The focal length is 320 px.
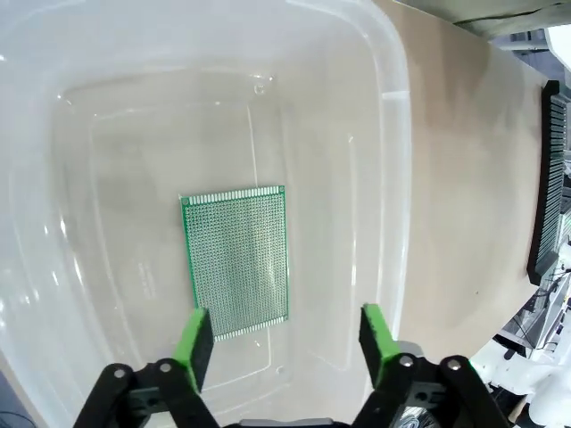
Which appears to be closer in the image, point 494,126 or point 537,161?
point 494,126

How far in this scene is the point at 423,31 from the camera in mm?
284

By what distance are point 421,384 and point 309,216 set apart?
0.173 m

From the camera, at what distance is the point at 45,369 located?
7.07 inches

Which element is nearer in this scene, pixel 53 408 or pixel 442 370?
pixel 442 370

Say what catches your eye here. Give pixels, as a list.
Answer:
- clear box (393, 134)

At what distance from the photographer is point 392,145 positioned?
6.52 inches

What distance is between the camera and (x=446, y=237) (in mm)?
378

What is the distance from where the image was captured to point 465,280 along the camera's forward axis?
0.437 metres

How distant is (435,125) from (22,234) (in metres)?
0.391

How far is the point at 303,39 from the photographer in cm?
16.3

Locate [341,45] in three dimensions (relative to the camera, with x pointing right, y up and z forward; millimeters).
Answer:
(30, 92, 154)

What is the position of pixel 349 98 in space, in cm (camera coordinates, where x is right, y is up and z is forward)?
(3.8, 7.1, 18.0)

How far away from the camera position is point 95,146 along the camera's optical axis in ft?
0.574

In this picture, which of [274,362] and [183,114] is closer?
[183,114]

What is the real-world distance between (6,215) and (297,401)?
12.73 inches

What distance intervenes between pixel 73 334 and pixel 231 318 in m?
0.127

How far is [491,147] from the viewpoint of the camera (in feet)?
1.301
